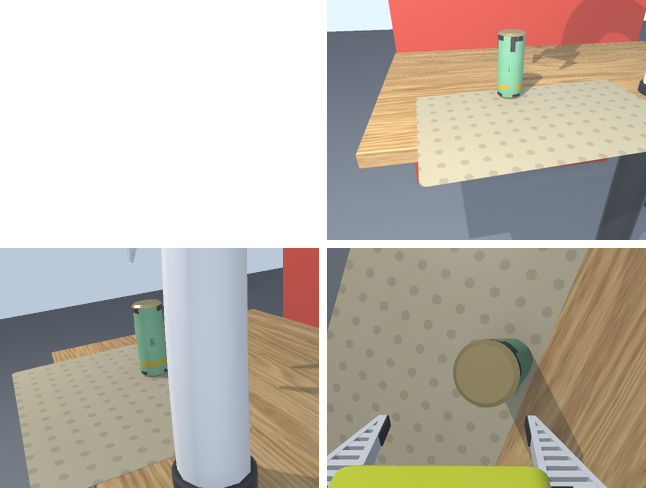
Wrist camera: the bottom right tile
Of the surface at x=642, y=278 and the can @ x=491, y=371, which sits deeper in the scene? The surface at x=642, y=278, I'd say.
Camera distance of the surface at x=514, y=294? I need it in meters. It's roughly 0.342 m from the lens.
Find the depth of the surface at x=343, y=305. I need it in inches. 15.5 in, roughly.
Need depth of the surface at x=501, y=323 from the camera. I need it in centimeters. Its depth is about 34.9 cm.
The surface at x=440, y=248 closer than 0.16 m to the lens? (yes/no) no
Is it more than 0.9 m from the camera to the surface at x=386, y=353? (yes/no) no
